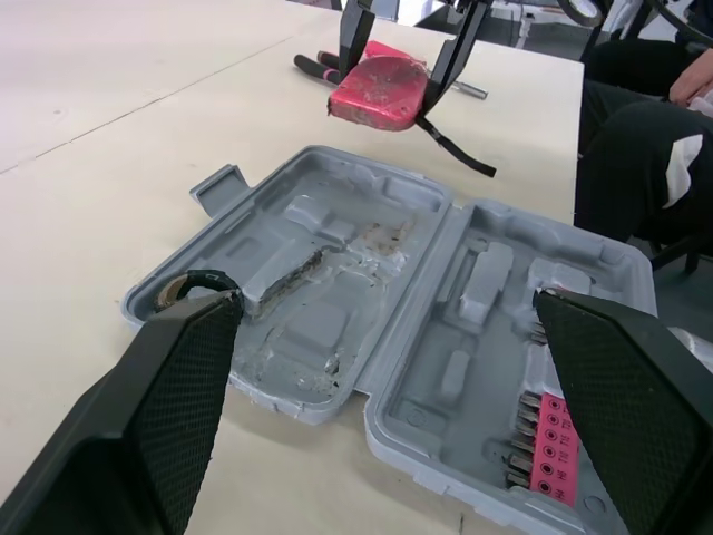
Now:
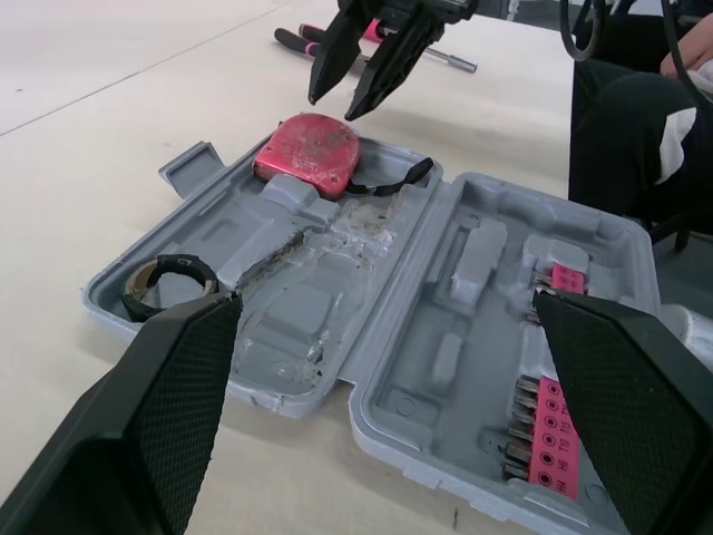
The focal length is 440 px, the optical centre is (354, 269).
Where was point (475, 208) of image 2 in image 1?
[483, 232]
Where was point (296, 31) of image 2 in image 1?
[315, 58]
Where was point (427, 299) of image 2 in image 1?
[437, 317]
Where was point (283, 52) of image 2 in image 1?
[302, 78]
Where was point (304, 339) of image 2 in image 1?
[322, 352]
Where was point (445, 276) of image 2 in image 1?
[454, 297]
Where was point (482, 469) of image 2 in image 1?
[487, 477]
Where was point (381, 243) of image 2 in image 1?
[394, 263]
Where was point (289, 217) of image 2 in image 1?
[308, 237]
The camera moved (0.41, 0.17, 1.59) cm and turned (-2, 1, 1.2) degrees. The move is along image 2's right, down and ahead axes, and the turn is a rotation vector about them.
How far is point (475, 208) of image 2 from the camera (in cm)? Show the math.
Match in image 1: (483, 232)
Lens distortion: small
Without the rotation = (483, 232) rotated by (2, -1, -1.2) degrees = (474, 214)
Parallax in y = 214 − 208 = 6 px, too small to triangulate
Depth by eye ≈ 27.5 cm
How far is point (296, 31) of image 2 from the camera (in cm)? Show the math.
Match in image 1: (315, 58)
Lens distortion: small
Without the rotation = (315, 58) rotated by (2, -1, -1.2) degrees = (302, 39)
Parallax in y = 39 − 31 = 8 px, too small to triangulate
Depth by eye ≈ 53.2 cm
